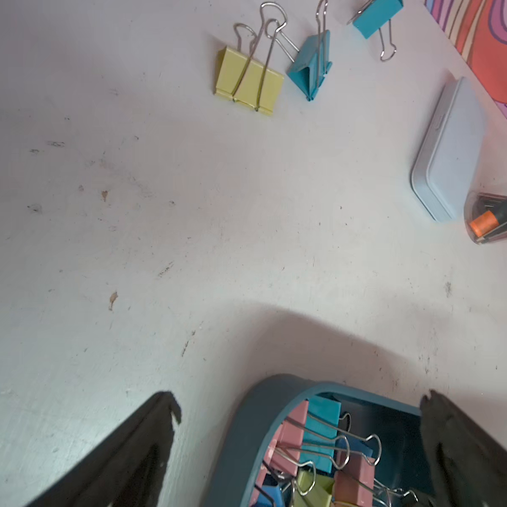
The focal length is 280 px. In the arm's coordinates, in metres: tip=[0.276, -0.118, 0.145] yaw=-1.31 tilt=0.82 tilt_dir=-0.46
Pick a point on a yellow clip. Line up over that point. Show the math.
Yellow clip: pixel (231, 58)
Spot straight below the gripper: (188, 342)
Offset right in the picture ≈ 0.016 m
Offset up in the picture ≈ 0.195 m
Picture right, in the arm's axes = (cos(yaw), sin(yaw)) = (cos(-1.31), sin(-1.31)) = (0.258, -0.966)
Picture up, in the arm's axes = (-sin(yaw), cos(yaw)) = (0.966, 0.258)
Move = offset right × picture right + offset up × picture up = 0.016 × (0.258, -0.966) + 0.195 × (0.966, 0.258) = (0.192, 0.035) m
Target = tip + move = (0.276, -0.118) + (0.192, 0.035) = (0.468, -0.083) m
Distance to move = √(0.192² + 0.035²) = 0.195 m
Lined up already (within 0.02 m)? 0.195 ≥ 0.02, so no
